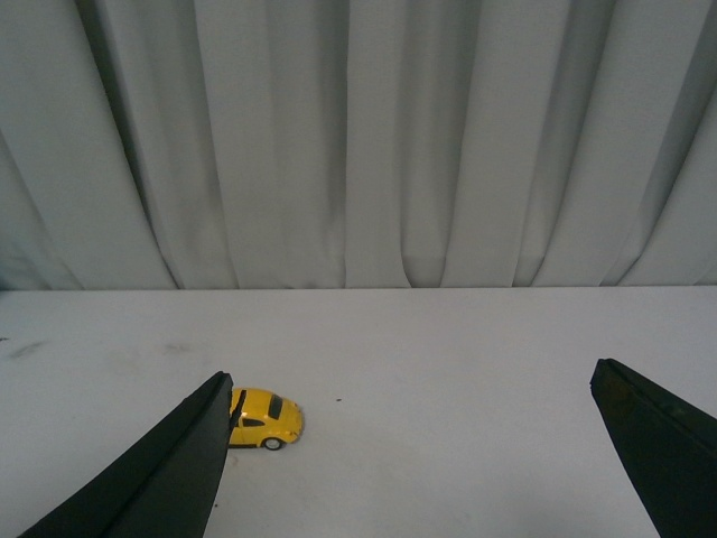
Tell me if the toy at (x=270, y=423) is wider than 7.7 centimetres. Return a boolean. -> false
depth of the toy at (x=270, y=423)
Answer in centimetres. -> 35.6
